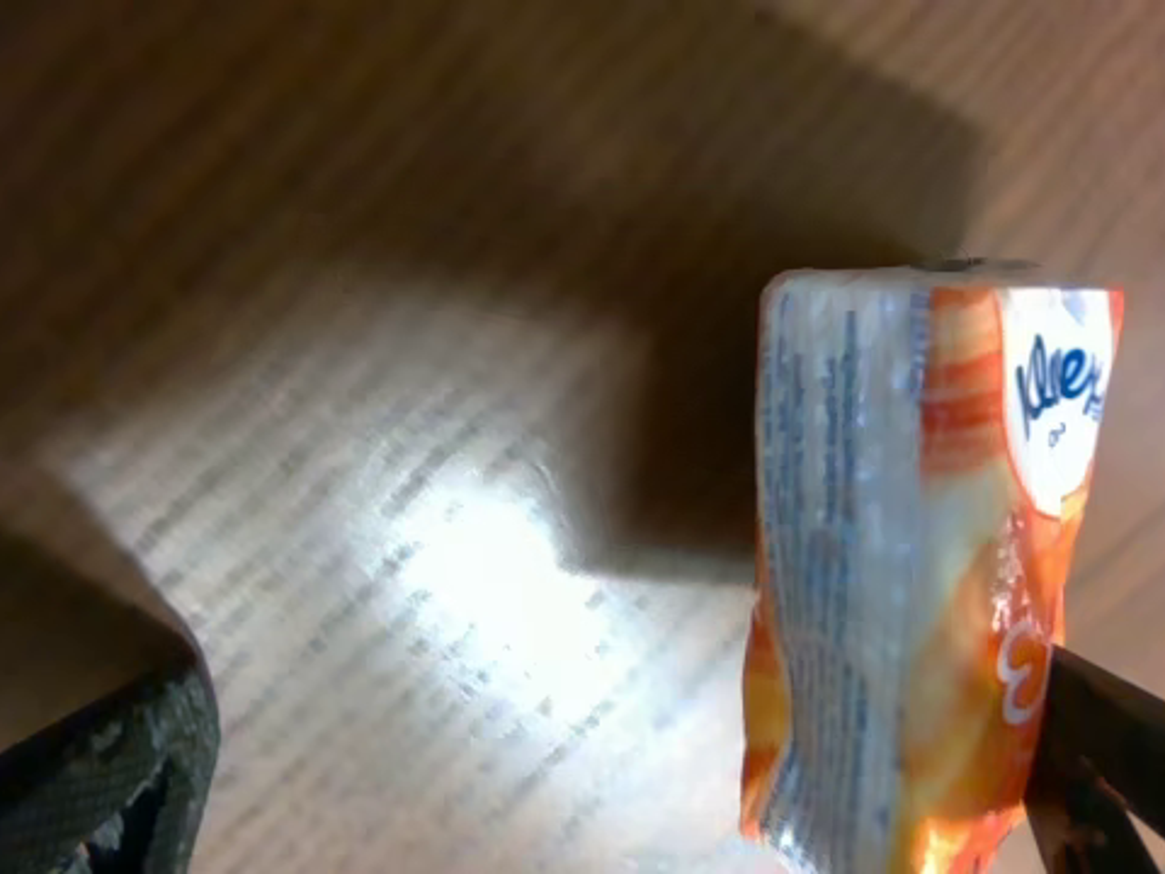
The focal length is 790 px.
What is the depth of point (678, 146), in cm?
9.5
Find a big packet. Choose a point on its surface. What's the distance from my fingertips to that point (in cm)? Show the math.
Where the fingertips would meet: pixel (590, 723), depth ≈ 9.5 cm
Big packet: pixel (935, 372), depth ≈ 7.6 cm
Forward = object depth - fingertip depth = 7.6 - 9.5 = -1.9 cm
Right of the fingertips ≈ 3.3 cm
Down from the fingertips ≈ -4.1 cm
Total distance = sqrt(forward^2 + right^2 + down^2) = sqrt((-1.9)^2 + 3.3^2 + (-4.1)^2) = 5.6 cm
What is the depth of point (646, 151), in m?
0.094
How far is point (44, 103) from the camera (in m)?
0.068
